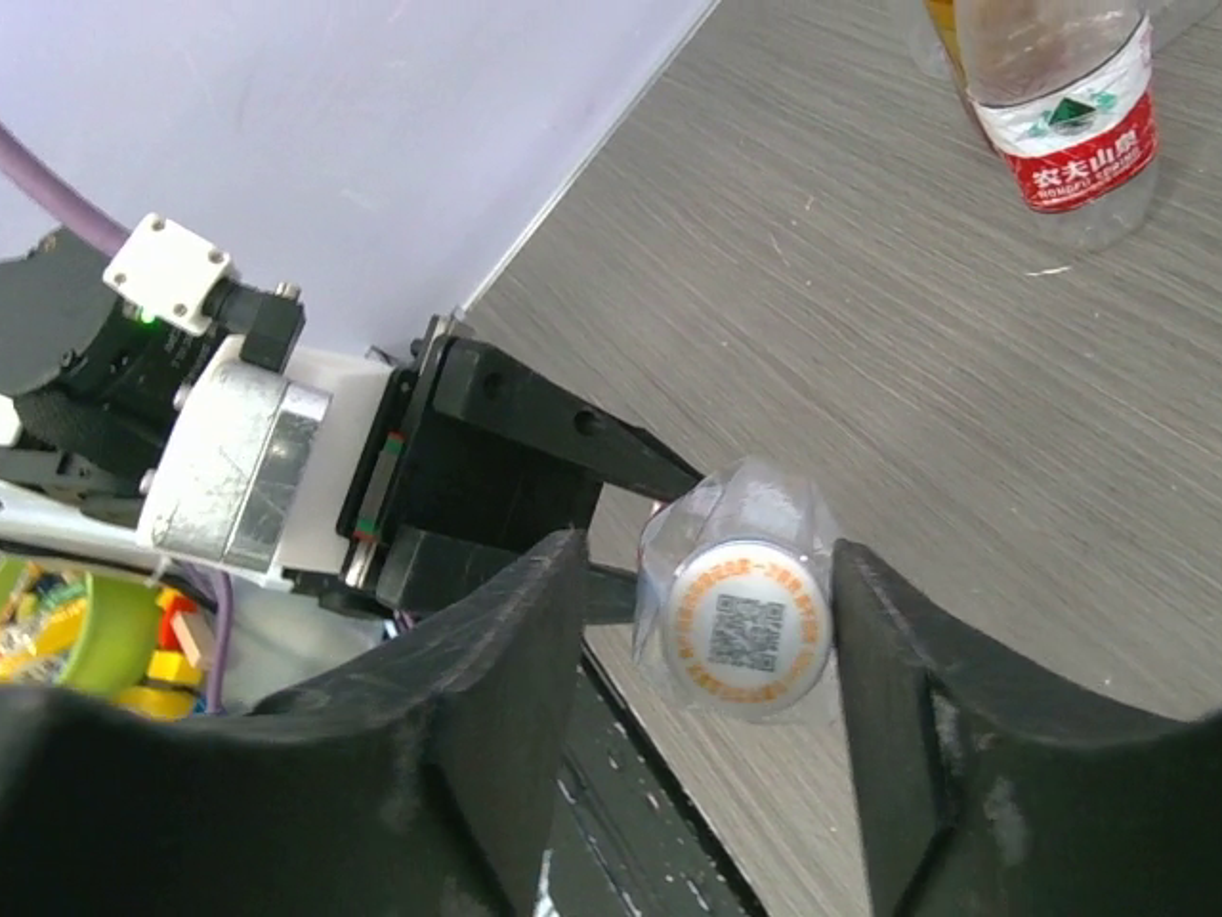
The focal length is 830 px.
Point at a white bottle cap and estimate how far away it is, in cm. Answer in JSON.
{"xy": [747, 631], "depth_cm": 13.6}
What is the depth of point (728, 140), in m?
0.664
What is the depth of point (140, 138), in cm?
61.2
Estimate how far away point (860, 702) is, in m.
0.111
